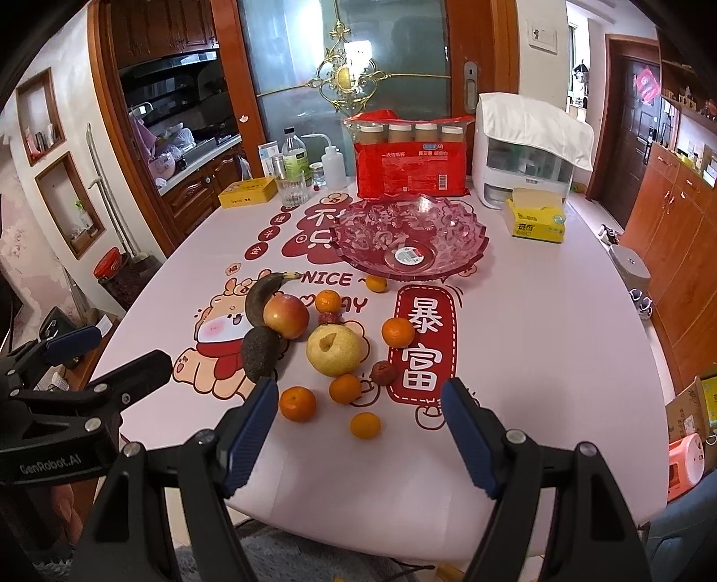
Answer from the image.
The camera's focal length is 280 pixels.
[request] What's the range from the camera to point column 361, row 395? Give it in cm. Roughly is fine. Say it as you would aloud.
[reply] Thirty-three centimetres.
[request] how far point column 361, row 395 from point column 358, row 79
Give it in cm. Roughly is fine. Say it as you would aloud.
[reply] Seventy-nine centimetres.
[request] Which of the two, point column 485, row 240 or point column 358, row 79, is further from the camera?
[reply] Point column 358, row 79.
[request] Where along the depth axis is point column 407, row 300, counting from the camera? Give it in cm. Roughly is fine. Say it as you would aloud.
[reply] Forty-three centimetres.
